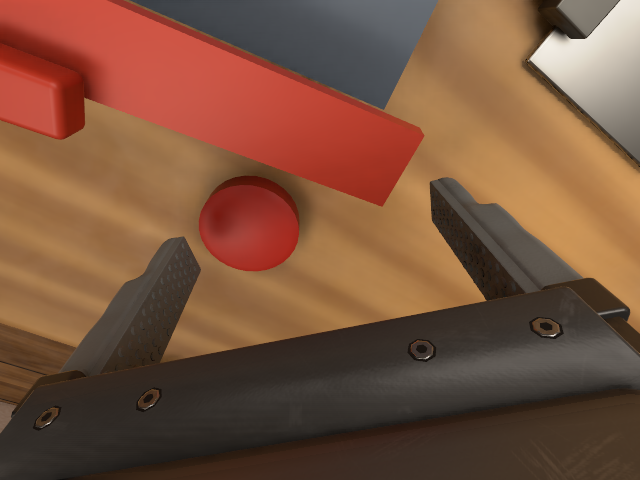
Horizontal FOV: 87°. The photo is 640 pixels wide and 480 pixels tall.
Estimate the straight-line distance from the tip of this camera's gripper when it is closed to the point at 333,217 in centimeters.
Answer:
3.8

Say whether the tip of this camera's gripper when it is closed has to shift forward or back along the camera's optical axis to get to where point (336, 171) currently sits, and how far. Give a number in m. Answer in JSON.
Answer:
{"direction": "back", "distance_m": 0.064}

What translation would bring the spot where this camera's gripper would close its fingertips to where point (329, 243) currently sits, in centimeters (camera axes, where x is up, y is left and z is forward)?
(-0.8, -1.1, 4.4)

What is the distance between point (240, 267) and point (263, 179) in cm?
5.1

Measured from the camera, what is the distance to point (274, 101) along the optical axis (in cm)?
7.9

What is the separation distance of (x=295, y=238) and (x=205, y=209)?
48 mm

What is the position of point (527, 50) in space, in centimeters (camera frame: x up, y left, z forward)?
(8.4, -9.2, 14.8)

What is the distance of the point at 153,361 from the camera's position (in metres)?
0.112

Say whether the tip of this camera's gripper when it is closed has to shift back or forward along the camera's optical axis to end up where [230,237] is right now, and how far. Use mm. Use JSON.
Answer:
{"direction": "forward", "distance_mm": 22}

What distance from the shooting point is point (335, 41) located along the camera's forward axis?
96 mm

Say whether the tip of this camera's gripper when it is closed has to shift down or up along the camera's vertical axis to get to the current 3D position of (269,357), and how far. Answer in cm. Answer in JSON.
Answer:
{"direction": "down", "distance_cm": 2.8}

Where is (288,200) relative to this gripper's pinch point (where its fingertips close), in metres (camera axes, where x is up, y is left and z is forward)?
(0.015, 0.011, 0.020)

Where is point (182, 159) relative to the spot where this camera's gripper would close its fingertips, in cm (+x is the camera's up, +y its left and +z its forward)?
(3.5, 6.3, 1.5)

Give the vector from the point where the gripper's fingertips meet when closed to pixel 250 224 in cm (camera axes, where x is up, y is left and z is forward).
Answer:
(0.2, 3.0, 1.9)

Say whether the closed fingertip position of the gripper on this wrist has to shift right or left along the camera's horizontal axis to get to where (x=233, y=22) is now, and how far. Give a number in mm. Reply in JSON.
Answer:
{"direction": "left", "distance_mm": 19}

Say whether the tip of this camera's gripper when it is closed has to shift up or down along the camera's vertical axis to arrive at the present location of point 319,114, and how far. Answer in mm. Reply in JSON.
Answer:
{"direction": "up", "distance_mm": 24}

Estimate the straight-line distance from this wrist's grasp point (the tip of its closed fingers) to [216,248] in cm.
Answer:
5.7

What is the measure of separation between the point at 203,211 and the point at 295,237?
48mm

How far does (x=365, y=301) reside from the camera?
0.221 metres

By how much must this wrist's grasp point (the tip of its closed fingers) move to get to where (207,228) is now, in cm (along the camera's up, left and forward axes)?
(0.0, 5.2, 1.9)
